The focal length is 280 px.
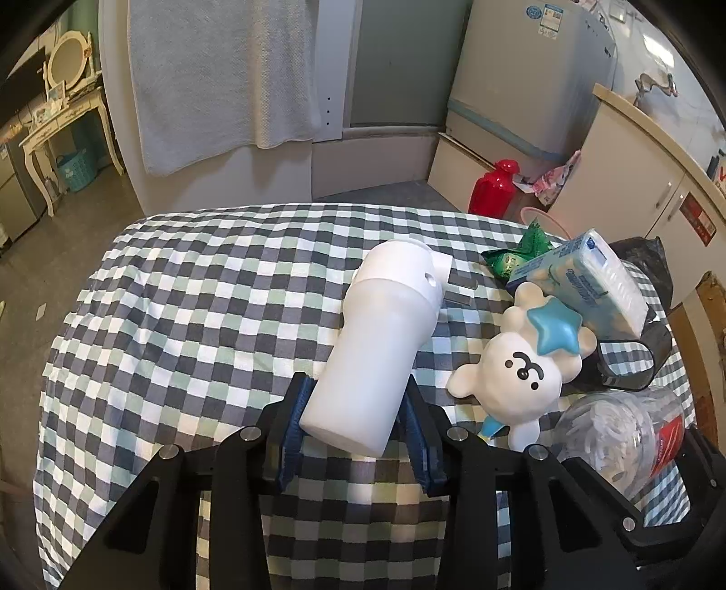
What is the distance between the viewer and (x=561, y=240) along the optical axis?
198mm

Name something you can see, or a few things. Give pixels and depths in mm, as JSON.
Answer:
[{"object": "white bottle", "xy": [379, 345], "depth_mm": 99}, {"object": "tissue pack", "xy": [586, 277], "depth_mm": 78}, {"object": "white bear toy", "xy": [522, 377], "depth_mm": 99}, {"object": "checked tablecloth", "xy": [191, 318], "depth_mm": 133}, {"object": "green packet", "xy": [517, 254], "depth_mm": 158}]

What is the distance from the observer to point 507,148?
75.4 centimetres

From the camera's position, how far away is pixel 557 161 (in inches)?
28.02

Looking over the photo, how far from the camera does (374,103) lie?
82.6 centimetres

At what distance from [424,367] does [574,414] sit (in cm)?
8.5

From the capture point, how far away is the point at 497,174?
736mm

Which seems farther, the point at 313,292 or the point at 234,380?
the point at 313,292

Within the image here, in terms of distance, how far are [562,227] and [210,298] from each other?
110.3 cm

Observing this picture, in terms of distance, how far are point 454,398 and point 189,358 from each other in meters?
0.132

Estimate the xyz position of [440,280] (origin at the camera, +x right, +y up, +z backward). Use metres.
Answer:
(0.040, 0.014, -0.123)

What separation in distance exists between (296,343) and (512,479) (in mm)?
109

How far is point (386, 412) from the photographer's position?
3.55 inches

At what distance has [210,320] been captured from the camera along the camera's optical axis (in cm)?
13.4

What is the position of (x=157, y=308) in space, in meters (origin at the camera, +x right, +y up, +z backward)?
(-0.111, 0.002, -0.131)

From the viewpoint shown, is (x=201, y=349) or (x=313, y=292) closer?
(x=201, y=349)

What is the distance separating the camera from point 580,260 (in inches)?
3.06

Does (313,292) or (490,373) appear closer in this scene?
(490,373)
